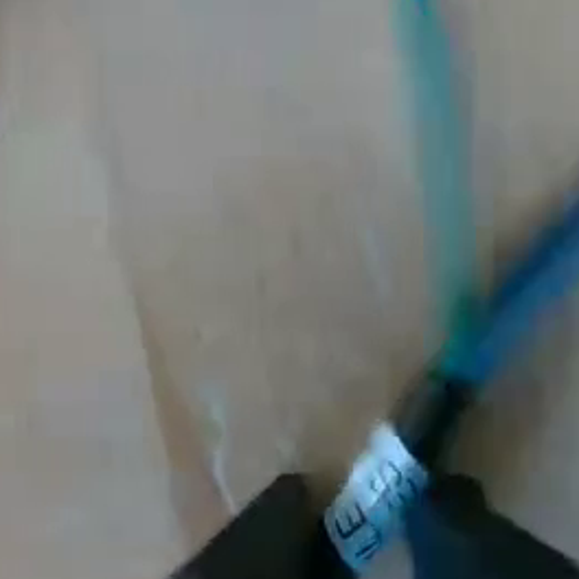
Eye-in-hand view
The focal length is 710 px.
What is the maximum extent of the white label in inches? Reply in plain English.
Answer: The true length of the white label, not its pixel size, is 0.6 inches.
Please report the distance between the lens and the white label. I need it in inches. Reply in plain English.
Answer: The range from the camera to the white label is 3.6 inches.
